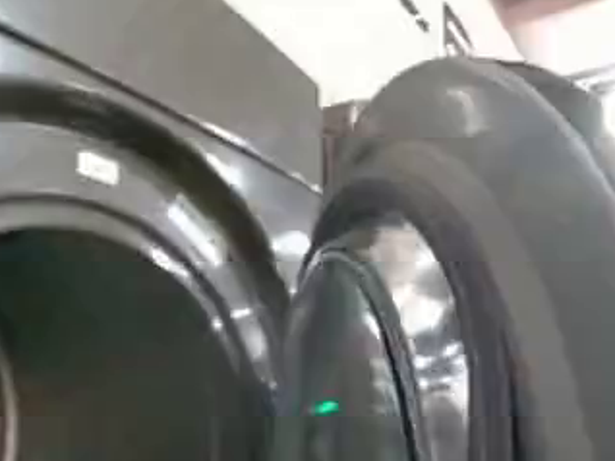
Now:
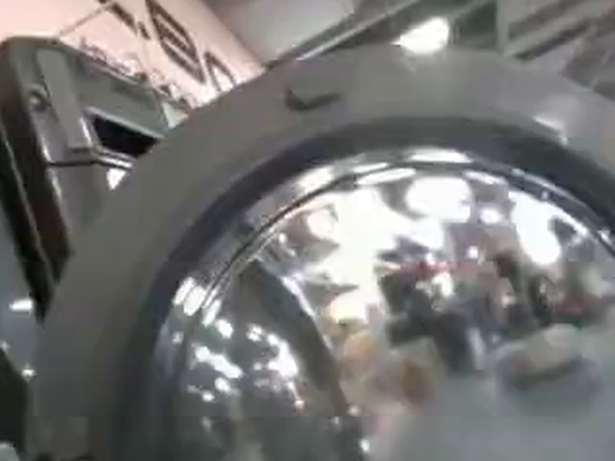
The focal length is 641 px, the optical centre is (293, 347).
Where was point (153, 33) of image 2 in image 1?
[441, 39]
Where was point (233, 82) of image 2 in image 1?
hidden
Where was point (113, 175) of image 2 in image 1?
hidden
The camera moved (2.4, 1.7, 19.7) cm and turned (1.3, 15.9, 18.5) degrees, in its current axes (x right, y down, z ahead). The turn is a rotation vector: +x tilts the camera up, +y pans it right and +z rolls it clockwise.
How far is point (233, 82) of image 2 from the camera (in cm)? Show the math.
Same point in image 1: hidden, so can't triangulate
Depth: about 477.5 cm
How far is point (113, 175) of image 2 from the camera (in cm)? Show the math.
Same point in image 1: hidden, so can't triangulate
Depth: about 63.6 cm
